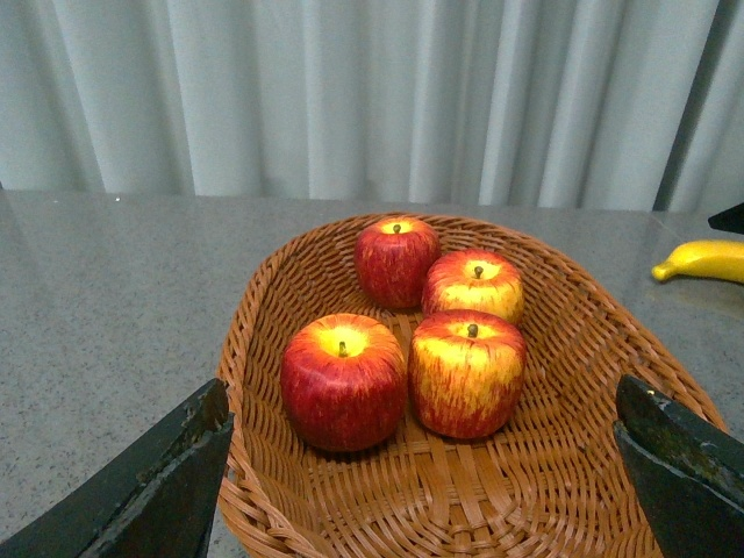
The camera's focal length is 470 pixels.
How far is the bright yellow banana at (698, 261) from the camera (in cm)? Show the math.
Actual size ≈ 3.6 cm
Endpoints: (698, 241), (698, 276)
Size in the image = 276 − 241 = 35 px
Depth = focal length × actual size ÷ size in the image = 470 × 3.6 ÷ 35 = 48.3 cm
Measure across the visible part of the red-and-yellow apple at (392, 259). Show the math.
Actual size ≈ 7.3 cm
Endpoints: (375, 301), (410, 218)
Size in the image = √((410 − 375)² + (301 − 218)²) = 90 px
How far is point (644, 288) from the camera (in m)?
0.45
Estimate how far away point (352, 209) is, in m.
0.62
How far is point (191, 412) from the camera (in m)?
0.08
